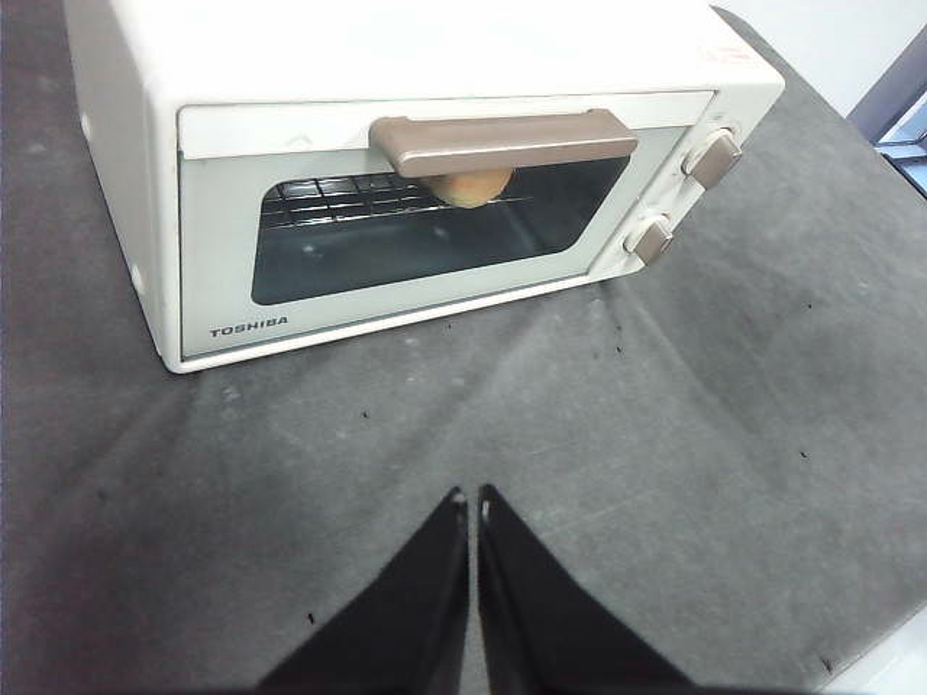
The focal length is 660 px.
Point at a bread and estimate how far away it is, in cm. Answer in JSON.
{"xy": [475, 187], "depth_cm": 37.8}
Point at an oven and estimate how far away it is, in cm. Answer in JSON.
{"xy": [217, 246], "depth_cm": 29.6}
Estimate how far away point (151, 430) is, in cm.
36.3
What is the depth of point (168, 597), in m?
0.318
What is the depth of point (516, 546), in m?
0.094
